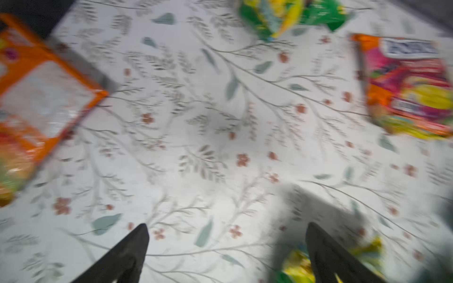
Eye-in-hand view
Would a robot that believes the green packet at x=323, y=12 is further right than the orange snack packet at x=48, y=95 in this view be mistaken?
No
Right or left: which direction should I push the orange snack packet at x=48, y=95 to close its gap with the photo's centre line?
Right
To hold on to the green packet at x=323, y=12 with a single half-width crop, which side should I cut away, left or right?
Left
